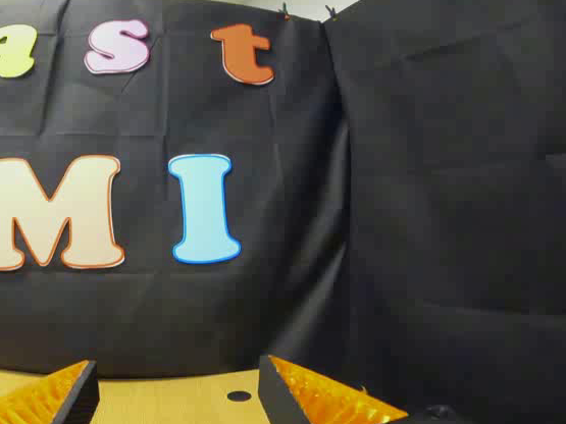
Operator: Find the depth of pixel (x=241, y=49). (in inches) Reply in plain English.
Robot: I'd estimate 39.3 inches.
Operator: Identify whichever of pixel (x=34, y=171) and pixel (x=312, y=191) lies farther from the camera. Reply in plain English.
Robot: Pixel (x=312, y=191), I'd say.
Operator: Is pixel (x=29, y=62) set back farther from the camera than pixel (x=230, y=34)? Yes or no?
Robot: no
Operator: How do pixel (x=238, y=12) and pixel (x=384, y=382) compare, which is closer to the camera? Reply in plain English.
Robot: Pixel (x=384, y=382) is nearer.
